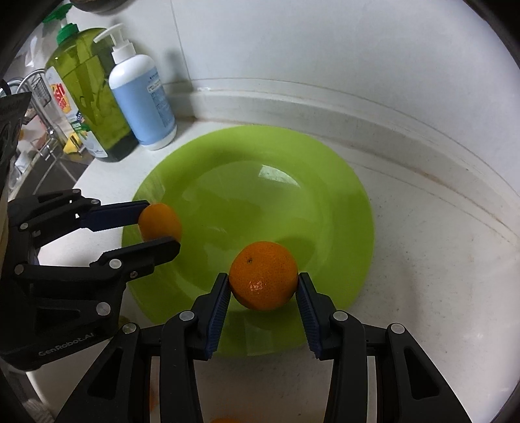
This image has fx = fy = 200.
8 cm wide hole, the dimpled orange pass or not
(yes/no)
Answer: Yes
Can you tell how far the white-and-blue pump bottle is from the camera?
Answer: About 16.6 cm
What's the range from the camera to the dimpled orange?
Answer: About 10.3 cm
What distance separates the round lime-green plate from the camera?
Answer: About 20.1 cm
